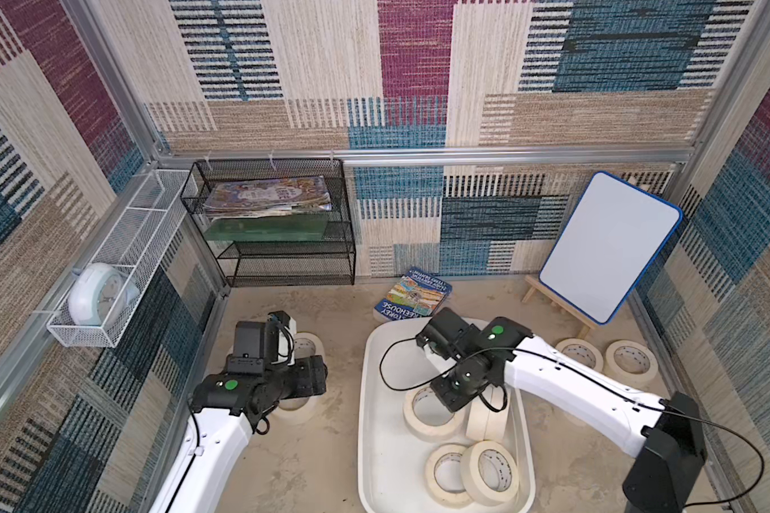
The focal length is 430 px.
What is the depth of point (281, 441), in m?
0.934
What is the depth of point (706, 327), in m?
0.976
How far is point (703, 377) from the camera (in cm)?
99.3
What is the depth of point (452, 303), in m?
1.189
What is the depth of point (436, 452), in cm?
88.0
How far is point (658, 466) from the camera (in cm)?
44.1
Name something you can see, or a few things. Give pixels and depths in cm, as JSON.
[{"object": "black wire shelf rack", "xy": [306, 239], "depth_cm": 95.5}, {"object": "flat tape roll front", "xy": [447, 498], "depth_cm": 81.9}, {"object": "tilted tape roll front", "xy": [489, 474], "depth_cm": 87.5}, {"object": "blue-framed whiteboard", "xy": [615, 228], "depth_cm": 86.7}]
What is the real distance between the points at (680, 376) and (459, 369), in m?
0.728
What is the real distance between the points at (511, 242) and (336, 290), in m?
0.512
